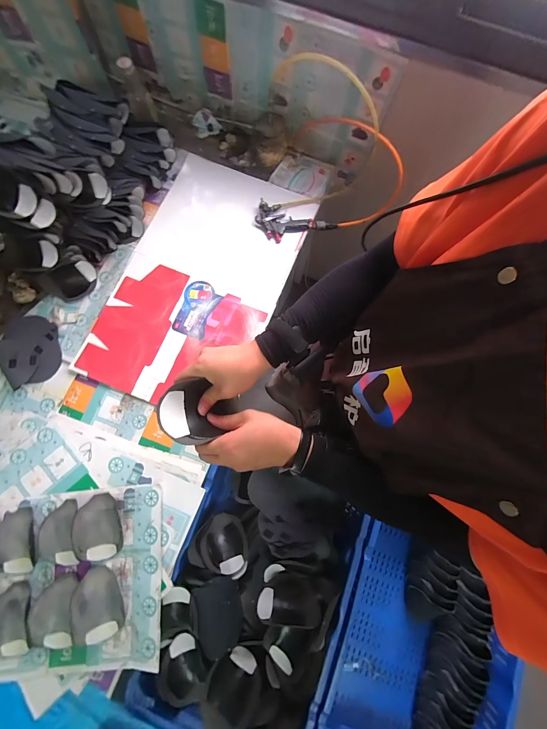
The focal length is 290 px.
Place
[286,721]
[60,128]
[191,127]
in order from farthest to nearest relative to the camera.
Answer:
1. [191,127]
2. [60,128]
3. [286,721]

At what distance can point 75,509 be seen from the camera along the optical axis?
0.74 metres

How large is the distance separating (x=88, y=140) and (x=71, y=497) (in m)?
0.96

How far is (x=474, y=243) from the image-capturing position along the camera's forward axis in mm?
243

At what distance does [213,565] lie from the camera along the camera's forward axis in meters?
0.79

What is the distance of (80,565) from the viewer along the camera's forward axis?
0.72 m

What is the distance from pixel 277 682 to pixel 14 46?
6.737ft

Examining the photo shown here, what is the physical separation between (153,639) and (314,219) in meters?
1.24

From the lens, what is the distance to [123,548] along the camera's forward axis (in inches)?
28.70

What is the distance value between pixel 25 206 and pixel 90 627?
989 millimetres

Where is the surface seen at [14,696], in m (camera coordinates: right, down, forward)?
(-0.602, 0.772, 0.671)

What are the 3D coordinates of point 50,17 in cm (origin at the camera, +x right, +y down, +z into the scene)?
(-65.3, -102.0, 84.7)

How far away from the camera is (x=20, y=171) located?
64.9 cm

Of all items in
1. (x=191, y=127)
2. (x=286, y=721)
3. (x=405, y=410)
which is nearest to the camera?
(x=405, y=410)

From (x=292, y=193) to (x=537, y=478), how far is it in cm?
102.2

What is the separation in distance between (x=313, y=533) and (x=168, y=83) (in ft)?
5.06

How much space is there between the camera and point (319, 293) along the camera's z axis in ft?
1.46

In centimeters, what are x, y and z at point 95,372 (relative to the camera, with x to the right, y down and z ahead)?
(-50.6, 2.4, 82.0)

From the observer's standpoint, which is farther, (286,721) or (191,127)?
(191,127)

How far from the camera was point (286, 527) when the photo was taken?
79.3cm

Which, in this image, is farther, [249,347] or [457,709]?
[457,709]

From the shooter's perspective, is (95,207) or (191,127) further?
(191,127)

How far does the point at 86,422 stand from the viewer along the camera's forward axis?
80.1 centimetres
